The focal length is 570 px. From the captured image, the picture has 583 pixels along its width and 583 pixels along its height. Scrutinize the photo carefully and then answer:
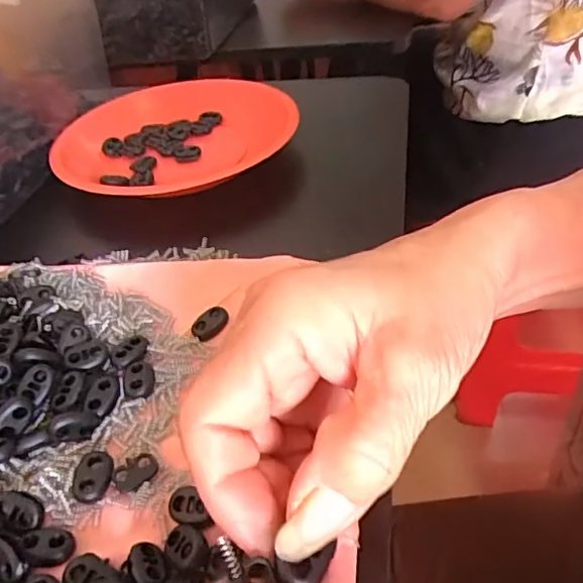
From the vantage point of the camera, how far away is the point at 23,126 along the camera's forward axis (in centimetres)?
43.2

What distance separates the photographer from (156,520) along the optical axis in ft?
0.74

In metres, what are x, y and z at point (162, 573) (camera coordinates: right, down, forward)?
(-0.046, 0.102, 0.205)

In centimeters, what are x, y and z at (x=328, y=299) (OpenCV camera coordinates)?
(1.1, 0.2, 16.3)

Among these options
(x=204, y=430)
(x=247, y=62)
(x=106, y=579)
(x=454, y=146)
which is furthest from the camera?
(x=454, y=146)

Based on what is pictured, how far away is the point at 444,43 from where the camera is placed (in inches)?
31.83

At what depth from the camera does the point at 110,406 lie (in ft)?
0.88

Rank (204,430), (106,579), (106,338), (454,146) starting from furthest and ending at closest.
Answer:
(454,146)
(106,338)
(106,579)
(204,430)

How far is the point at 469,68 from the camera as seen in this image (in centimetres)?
80.0

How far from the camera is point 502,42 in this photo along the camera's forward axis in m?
0.72

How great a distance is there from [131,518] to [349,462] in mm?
122

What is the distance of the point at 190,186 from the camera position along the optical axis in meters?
0.39

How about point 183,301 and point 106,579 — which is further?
point 183,301

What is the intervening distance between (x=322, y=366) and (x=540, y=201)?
0.12 metres

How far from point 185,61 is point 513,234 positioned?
1.839ft

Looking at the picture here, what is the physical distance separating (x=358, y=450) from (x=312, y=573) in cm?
3.6

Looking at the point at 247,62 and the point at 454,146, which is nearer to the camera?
the point at 247,62

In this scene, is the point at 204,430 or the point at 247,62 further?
the point at 247,62

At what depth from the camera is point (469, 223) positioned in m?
0.20

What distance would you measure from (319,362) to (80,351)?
165 mm

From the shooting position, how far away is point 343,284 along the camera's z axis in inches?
6.52

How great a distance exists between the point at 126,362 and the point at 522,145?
644 mm

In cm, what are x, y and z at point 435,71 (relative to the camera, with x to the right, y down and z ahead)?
(21.5, -32.9, 84.8)
